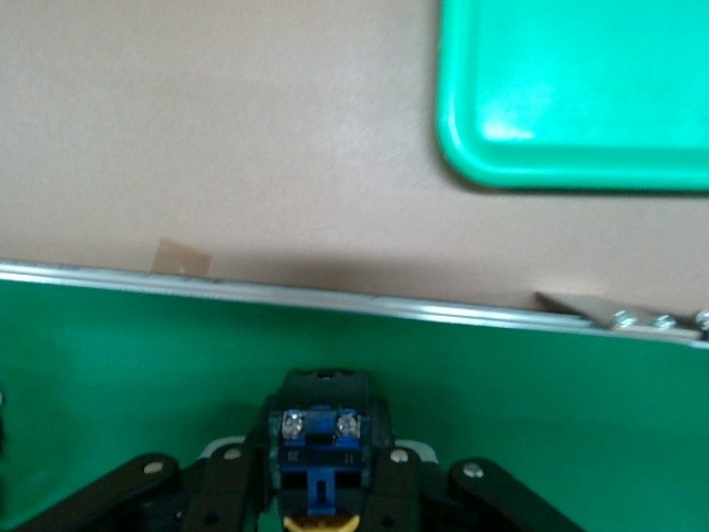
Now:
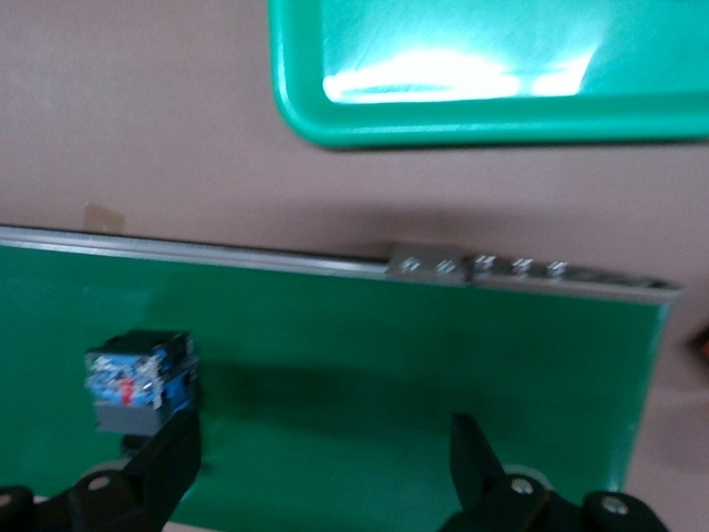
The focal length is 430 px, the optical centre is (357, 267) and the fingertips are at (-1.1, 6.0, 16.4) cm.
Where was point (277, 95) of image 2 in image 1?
[443, 128]
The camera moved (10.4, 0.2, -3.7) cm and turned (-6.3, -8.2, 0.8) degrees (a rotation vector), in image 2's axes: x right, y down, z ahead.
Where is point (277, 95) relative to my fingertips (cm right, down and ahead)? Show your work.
In image 1: (443, 128)
Lens distortion: small
With the camera's turn undone = (443, 128) rotated by (6.3, 8.2, -0.8) degrees = (512, 65)
Disparity in x = 512 - 277 = 235 px
Pixels from centre = 512 - 357 = 155 px
Depth = (focal length * move right - pixels from centre * move ahead) / disparity = (430 * 10.4 - 155 * (-3.7)) / 235 = (4472 - (-573.5)) / 235 = 5045.5 / 235 = 21.5 cm
Right of the camera = (x - centre x) * depth / focal length = (277 - 357) * 21.5 / 430 = -4.0 cm
Down from the camera = (y - centre y) * depth / focal length = (95 - 267) * 21.5 / 430 = -8.6 cm
Offset = (right, down, depth) - fingertips = (-4.0, -8.6, 21.5) - (-1.1, 6.0, 16.4) = (-2.9, -14.6, 5.1) cm
Between the fingers? no
